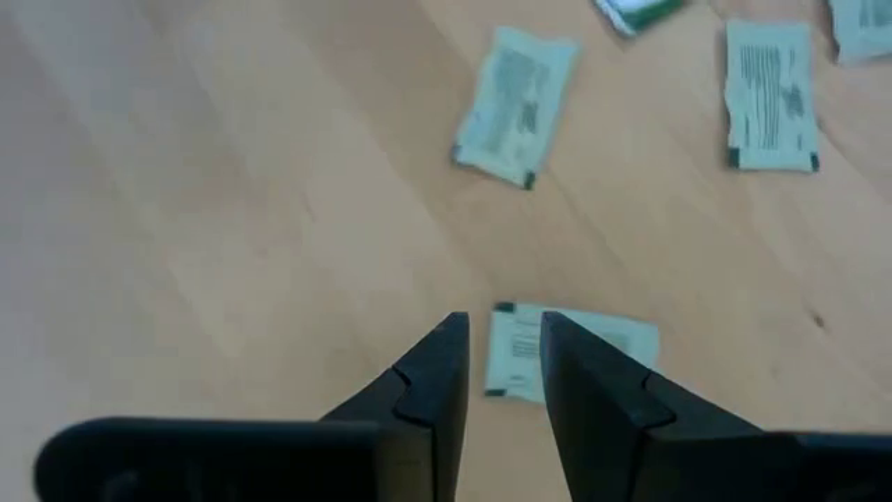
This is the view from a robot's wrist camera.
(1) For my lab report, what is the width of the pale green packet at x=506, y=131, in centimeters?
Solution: roughly 2.7 centimeters
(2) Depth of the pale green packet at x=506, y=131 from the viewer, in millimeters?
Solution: I'd say 137 millimeters.
